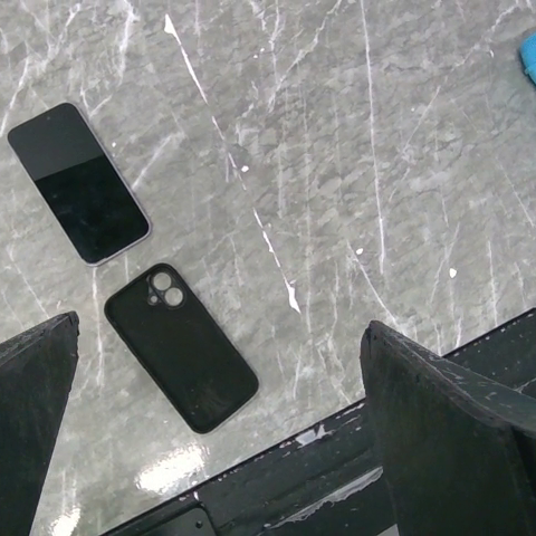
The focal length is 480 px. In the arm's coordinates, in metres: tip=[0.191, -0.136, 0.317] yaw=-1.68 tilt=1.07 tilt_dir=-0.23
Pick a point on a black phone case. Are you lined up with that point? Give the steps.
Black phone case: pixel (181, 347)
Going straight down, the gripper lands at: (165, 343)
Gap right in the picture ≈ 0.014 m
Gap up in the picture ≈ -0.003 m
Picture right, in the arm's axes = (cos(yaw), sin(yaw)) = (cos(-1.68), sin(-1.68)) = (-0.109, -0.994)
Picture up, in the arm's axes = (-sin(yaw), cos(yaw)) = (0.994, -0.109)
Move = gap right × picture right + gap up × picture up = 0.014 × (-0.109, -0.994) + (-0.003) × (0.994, -0.109) = (-0.005, -0.014) m
New position = tip + move = (0.191, -0.136) + (-0.005, -0.014) = (0.186, -0.150) m
Length of the move = √((-0.005)² + (-0.014)²) = 0.015 m
Lined up (within 0.02 m)? 0.015 < 0.02, so yes
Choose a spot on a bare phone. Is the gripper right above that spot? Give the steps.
Bare phone: pixel (78, 182)
Going straight down, the gripper lands at: (165, 343)
Gap right in the picture ≈ -0.084 m
Gap up in the picture ≈ 0.146 m
Picture right, in the arm's axes = (cos(yaw), sin(yaw)) = (cos(-1.68), sin(-1.68)) = (-0.109, -0.994)
Picture up, in the arm's axes = (-sin(yaw), cos(yaw)) = (0.994, -0.109)
Move = gap right × picture right + gap up × picture up = -0.084 × (-0.109, -0.994) + 0.146 × (0.994, -0.109) = (0.154, 0.068) m
New position = tip + move = (0.191, -0.136) + (0.154, 0.068) = (0.345, -0.068) m
Length of the move = √(0.154² + 0.068²) = 0.168 m
Lined up (within 0.02 m)? 0.168 ≥ 0.02, so no
